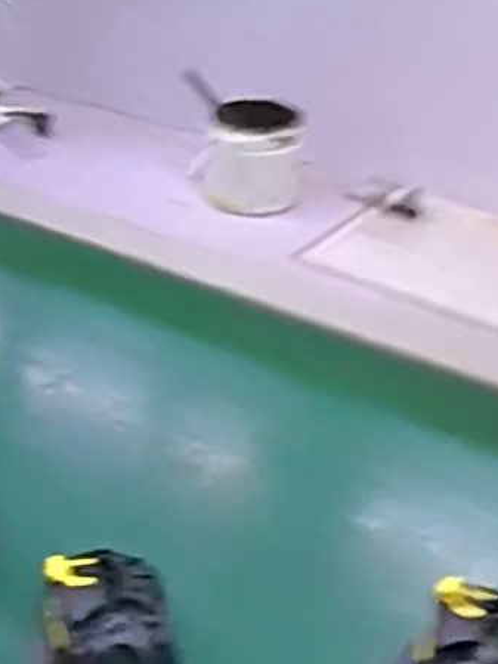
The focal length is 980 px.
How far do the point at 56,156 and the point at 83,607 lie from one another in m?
0.709

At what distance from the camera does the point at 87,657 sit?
50.1 centimetres

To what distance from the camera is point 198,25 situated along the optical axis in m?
1.338

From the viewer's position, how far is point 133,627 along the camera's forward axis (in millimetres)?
513

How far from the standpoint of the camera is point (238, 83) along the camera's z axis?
4.545 feet

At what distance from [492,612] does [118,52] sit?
1034 millimetres

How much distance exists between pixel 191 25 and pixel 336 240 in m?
0.537

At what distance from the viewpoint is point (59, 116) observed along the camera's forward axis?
1.160 m

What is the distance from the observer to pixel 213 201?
96.5cm

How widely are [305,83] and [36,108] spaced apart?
1.316 feet

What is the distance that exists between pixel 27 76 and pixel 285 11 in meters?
0.363

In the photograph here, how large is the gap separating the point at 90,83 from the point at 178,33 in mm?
145

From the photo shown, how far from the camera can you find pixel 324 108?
1350 mm

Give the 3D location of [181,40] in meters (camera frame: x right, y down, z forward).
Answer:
(-0.095, -0.410, 1.356)

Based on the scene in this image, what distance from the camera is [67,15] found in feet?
4.240

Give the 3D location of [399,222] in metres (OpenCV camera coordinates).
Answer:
(0.151, -0.111, 0.996)

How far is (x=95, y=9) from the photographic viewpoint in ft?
4.290

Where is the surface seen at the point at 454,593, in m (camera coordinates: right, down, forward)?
(0.109, 0.140, 0.543)
